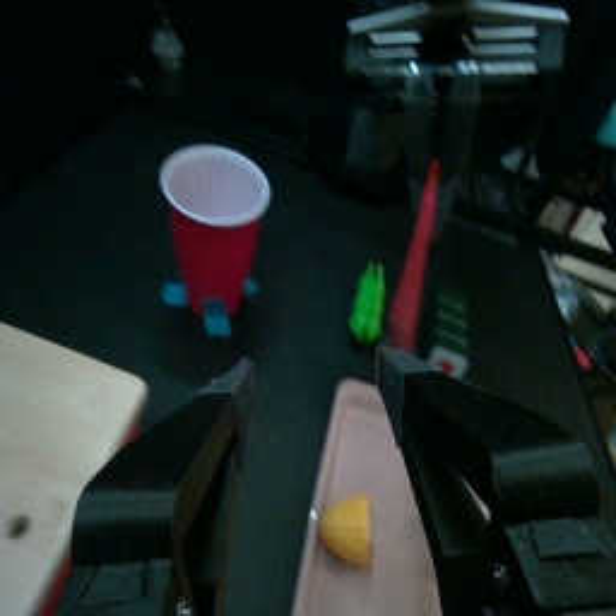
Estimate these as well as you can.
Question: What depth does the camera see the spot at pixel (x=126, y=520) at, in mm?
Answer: 69

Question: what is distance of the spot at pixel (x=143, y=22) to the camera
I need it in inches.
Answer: 27.4

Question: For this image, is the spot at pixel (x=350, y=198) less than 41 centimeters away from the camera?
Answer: no

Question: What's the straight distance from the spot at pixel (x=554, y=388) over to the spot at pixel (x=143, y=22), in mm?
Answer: 804

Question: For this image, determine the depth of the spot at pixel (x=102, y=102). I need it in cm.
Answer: 58.9

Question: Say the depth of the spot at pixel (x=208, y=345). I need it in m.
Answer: 0.381

